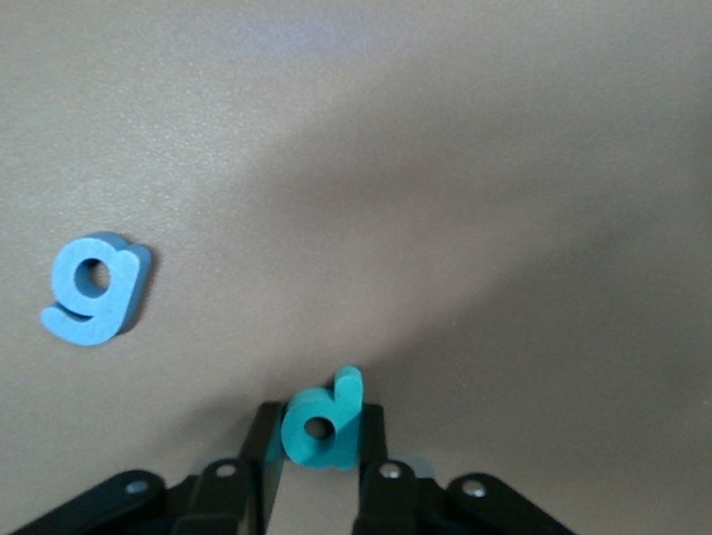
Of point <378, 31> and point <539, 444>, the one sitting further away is point <539, 444>.
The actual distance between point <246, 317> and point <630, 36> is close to 5.5 inches.
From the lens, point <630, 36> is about 5.4 inches away.
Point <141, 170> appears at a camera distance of 5.6 inches.
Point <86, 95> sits 5.5 inches from the camera.
